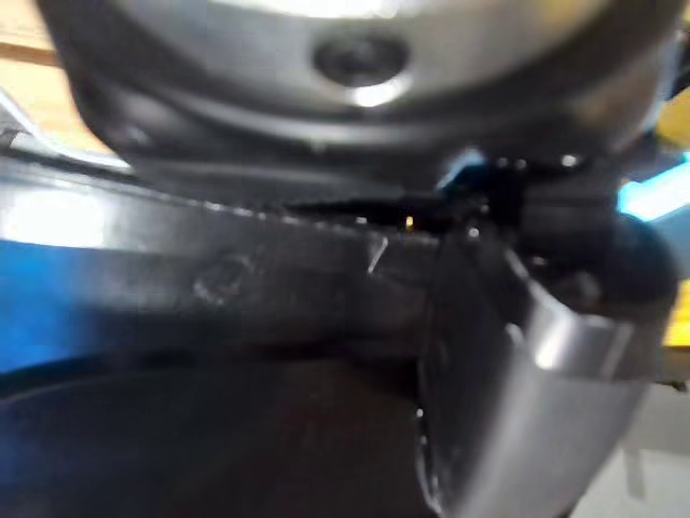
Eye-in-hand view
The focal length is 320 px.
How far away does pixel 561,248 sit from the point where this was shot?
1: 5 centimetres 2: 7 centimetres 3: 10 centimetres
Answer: 1: 5 centimetres
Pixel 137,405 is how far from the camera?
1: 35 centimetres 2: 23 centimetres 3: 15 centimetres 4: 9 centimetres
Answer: 4: 9 centimetres
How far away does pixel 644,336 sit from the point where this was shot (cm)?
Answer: 4 centimetres
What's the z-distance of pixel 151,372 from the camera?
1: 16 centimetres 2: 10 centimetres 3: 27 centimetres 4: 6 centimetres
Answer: 2: 10 centimetres
